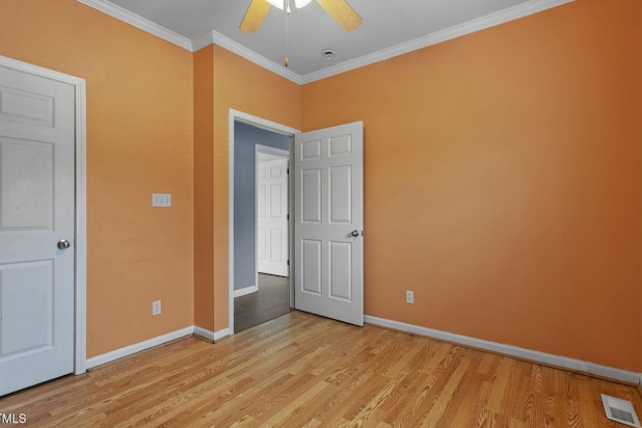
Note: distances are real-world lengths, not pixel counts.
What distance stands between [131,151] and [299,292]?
2.19m

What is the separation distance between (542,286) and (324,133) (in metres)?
2.39

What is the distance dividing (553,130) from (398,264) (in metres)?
1.64

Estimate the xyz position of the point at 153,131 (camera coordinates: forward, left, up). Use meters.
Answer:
(2.78, 1.42, 0.70)

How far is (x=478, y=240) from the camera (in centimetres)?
270

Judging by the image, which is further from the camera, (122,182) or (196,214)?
(196,214)

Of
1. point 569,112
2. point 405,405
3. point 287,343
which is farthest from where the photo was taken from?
point 287,343

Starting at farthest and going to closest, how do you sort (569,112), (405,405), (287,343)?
1. (287,343)
2. (569,112)
3. (405,405)

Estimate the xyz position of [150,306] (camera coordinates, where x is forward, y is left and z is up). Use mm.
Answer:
(2750, 1432, -781)

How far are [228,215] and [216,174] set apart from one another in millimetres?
390

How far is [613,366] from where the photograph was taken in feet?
7.17

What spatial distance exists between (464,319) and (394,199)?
1217 mm

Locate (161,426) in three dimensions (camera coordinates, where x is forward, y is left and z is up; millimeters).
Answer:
(1764, 860, -1147)

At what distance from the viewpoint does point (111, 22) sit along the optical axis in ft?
8.28

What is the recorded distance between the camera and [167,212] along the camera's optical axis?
2.87 metres

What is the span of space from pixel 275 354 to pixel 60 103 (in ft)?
7.83

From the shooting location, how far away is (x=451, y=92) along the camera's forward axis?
2830 millimetres

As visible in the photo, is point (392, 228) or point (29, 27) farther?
point (392, 228)

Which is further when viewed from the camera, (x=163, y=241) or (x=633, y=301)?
(x=163, y=241)

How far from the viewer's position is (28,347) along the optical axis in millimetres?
2131

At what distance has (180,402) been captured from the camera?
6.50 ft

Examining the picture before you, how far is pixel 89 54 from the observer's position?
2.41 m

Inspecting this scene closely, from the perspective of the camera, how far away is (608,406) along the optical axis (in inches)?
74.5
